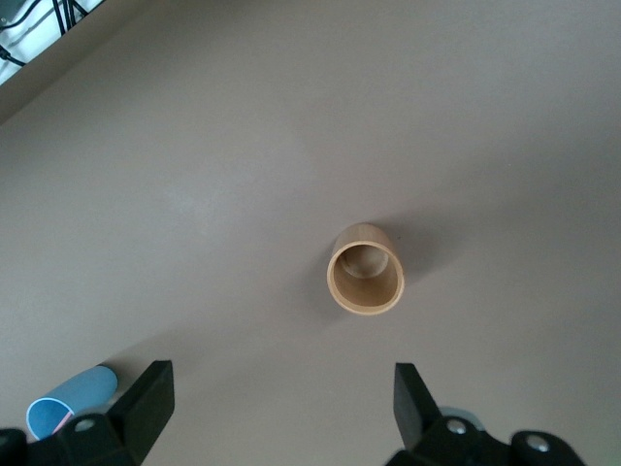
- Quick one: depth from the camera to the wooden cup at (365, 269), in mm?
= 518
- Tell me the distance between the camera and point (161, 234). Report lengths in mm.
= 555
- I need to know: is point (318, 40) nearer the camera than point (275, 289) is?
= Yes
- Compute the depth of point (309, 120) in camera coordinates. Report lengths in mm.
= 495
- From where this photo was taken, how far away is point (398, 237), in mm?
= 510
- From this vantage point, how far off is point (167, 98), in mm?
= 513
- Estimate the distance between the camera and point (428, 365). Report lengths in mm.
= 541
